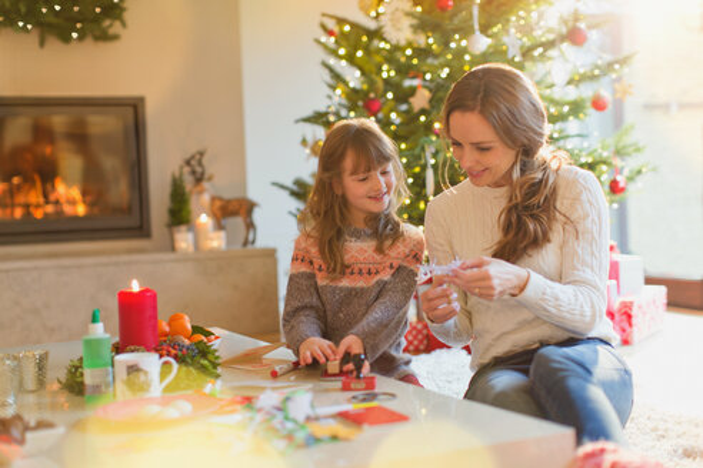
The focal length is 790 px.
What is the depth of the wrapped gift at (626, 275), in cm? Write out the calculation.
Edge pixels: (625, 254), (625, 296)
True span ≈ 20.4 cm
Span in the image = 296 - 254 = 42 px
Distance from the camera = focal length × true span / span in the image = 790 × 20.4 / 42 = 383.7 cm
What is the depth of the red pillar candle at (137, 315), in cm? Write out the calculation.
Edge pixels: (136, 279), (138, 347)
True span ≈ 13.2 cm
Span in the image = √((138 - 136)² + (347 - 279)²) = 68 px
Distance from the camera = focal length × true span / span in the image = 790 × 13.2 / 68 = 153.4 cm
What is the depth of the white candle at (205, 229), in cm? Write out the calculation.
Edge pixels: (204, 212), (204, 250)
True span ≈ 20.6 cm
Span in the image = 250 - 212 = 38 px
Distance from the camera = focal length × true span / span in the image = 790 × 20.6 / 38 = 428.3 cm
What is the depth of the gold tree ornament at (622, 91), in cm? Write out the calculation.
Edge pixels: (623, 80), (623, 100)
True span ≈ 10.0 cm
Span in the image = 100 - 80 = 20 px
Distance from the camera = focal length × true span / span in the image = 790 × 10.0 / 20 = 395.0 cm
